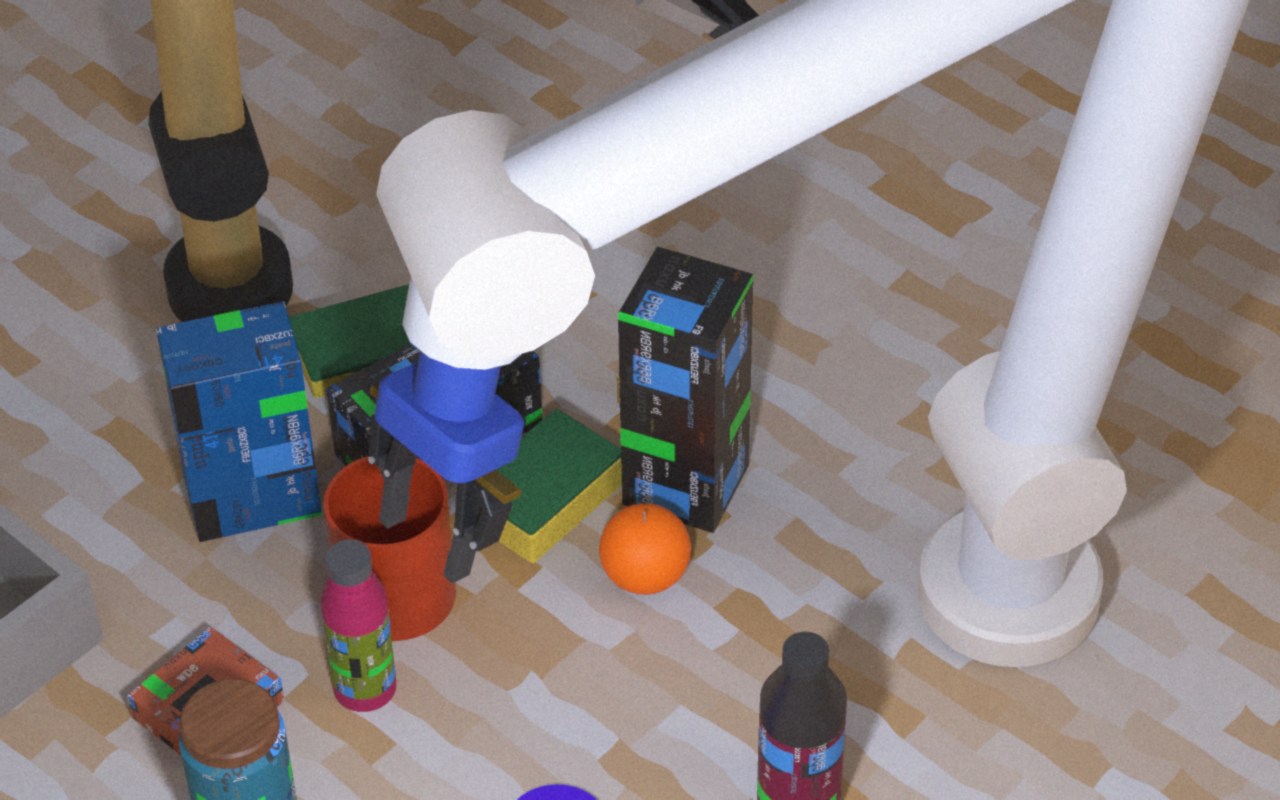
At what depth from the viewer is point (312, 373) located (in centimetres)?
230.6

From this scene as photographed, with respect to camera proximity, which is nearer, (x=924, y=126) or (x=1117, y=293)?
(x=1117, y=293)

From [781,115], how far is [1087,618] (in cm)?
57.2

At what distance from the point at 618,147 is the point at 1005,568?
1.740 ft

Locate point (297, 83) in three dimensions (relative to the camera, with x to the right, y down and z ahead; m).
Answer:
(-0.289, -0.267, 2.564)

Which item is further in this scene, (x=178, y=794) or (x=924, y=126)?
(x=924, y=126)

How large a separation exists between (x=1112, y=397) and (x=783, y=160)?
359 mm

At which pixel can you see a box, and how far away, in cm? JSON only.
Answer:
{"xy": [241, 420], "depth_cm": 214.6}

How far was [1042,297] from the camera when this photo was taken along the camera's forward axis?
193.8 centimetres

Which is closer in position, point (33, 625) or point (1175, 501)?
point (33, 625)

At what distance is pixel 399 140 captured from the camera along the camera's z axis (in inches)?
99.04

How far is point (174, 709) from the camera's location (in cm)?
209.2

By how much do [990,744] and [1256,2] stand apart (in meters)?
0.832

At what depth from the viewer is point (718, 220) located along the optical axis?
244.8cm

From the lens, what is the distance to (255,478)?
2194mm

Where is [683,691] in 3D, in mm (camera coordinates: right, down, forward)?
(30, 204, 2133)

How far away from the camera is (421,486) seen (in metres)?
2.158

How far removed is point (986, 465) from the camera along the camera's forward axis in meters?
2.027
